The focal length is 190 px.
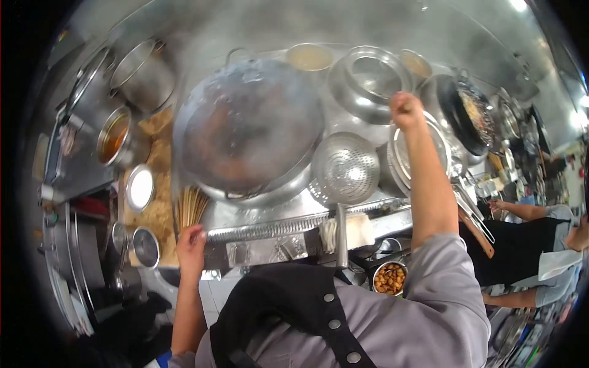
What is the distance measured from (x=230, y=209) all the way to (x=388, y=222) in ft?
1.799

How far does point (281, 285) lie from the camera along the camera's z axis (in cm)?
26.8

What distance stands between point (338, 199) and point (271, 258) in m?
0.291

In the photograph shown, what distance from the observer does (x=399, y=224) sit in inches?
23.75

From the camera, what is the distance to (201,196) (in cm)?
55.4

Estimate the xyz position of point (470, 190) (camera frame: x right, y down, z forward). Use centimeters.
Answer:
(67.5, 4.3, 59.7)

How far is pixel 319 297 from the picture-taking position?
0.231 m

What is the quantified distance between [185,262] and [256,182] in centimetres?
24.7

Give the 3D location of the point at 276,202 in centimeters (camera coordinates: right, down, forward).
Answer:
(-11.7, 7.0, 61.4)

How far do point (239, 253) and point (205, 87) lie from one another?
541 mm

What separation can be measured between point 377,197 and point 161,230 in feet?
2.695

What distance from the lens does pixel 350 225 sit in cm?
55.3

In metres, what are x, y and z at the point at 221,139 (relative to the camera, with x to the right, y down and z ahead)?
(-0.278, -0.128, 0.528)

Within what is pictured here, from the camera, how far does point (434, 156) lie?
338 mm

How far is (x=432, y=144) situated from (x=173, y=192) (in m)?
0.789

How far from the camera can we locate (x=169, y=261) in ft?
1.590

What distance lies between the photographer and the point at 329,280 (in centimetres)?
28.2

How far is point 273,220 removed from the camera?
619 mm
